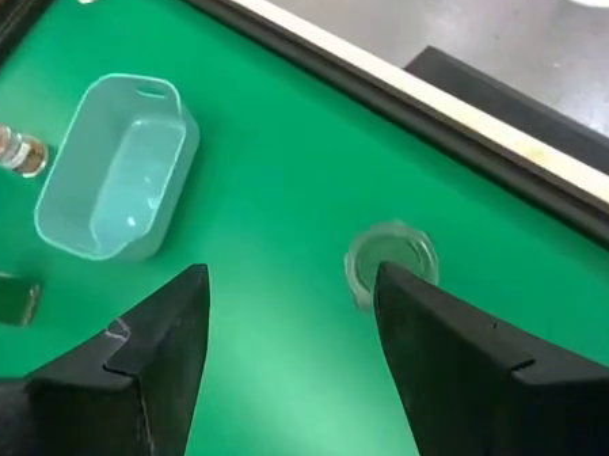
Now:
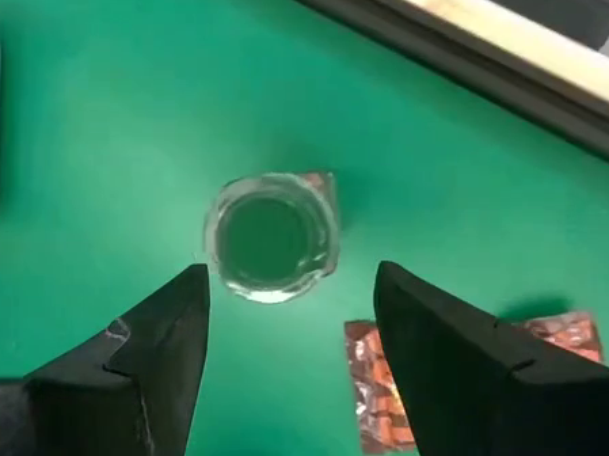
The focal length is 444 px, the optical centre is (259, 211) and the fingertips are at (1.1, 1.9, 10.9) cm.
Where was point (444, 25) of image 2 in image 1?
[531, 164]
